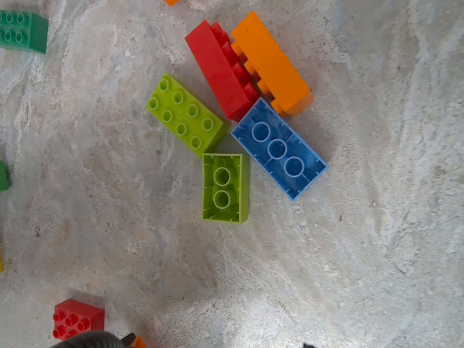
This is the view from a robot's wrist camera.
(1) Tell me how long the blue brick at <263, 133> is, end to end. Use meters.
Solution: Around 0.065m, longest side.
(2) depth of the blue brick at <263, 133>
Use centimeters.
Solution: Looks like 22.0cm.
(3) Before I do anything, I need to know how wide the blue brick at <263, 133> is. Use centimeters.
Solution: Probably around 3.2cm.
